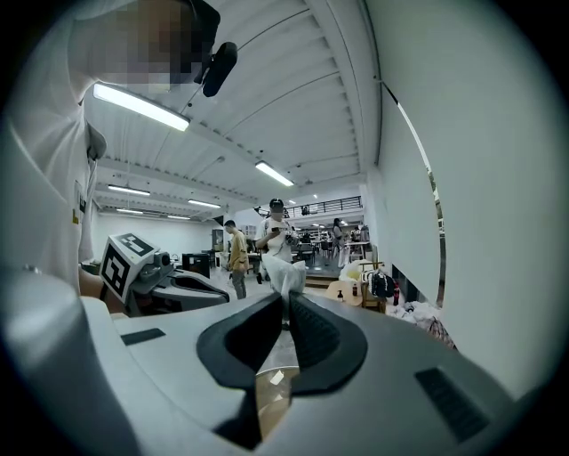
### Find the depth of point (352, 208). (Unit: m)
Looks like 5.081 m.

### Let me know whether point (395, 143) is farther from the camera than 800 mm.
Yes.

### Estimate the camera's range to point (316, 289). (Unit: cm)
Around 307.0 cm.

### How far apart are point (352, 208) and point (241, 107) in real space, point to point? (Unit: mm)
approx 5020 mm

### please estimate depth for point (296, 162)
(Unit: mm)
The depth is 2794 mm.

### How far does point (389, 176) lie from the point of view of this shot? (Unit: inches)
Close to 59.5 in.

